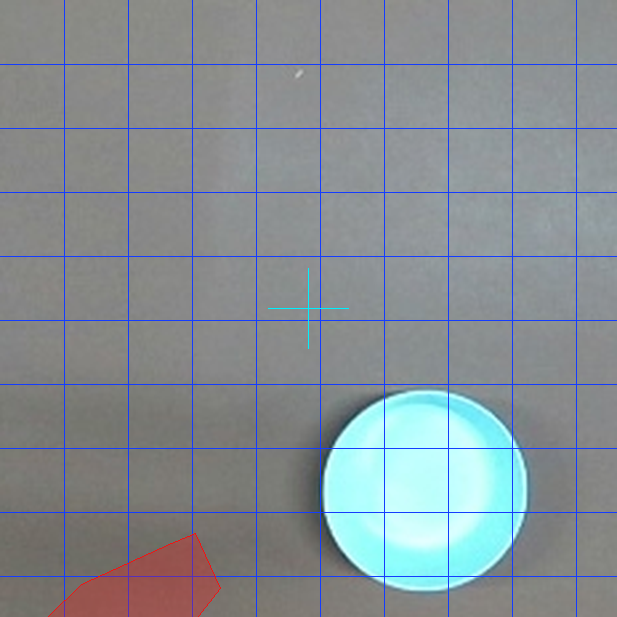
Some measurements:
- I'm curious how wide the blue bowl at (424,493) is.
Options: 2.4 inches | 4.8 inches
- 4.8 inches
